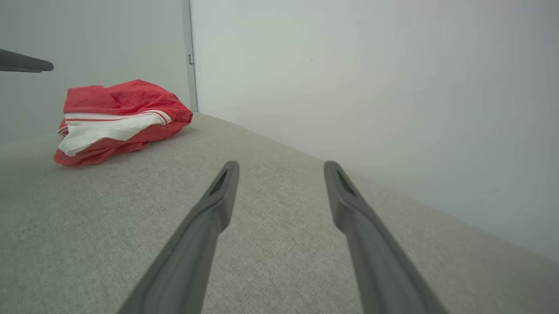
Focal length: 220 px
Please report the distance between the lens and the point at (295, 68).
0.586 m.
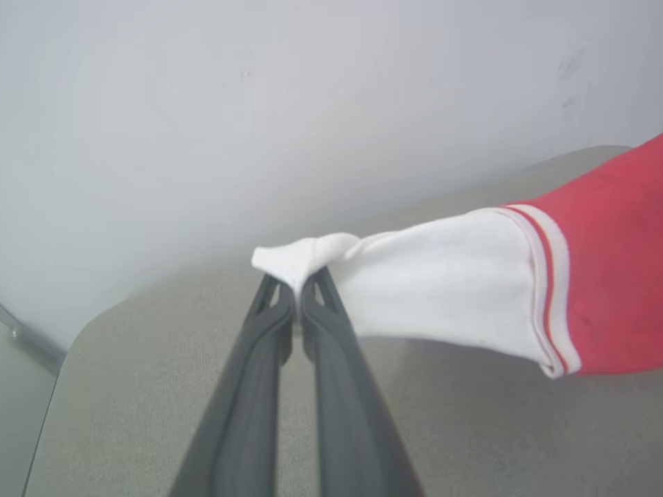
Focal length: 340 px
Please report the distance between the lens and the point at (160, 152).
0.591 m.
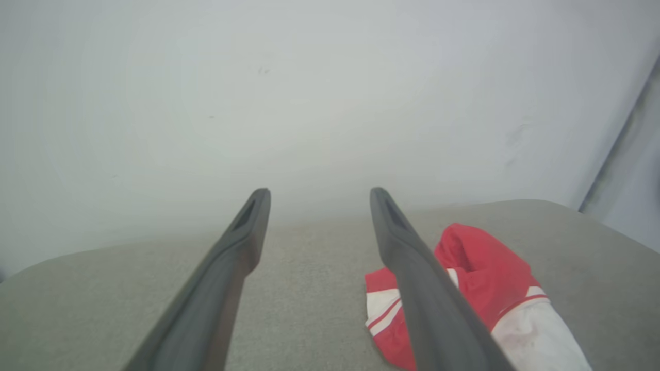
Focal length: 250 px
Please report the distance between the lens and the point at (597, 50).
0.696 m.
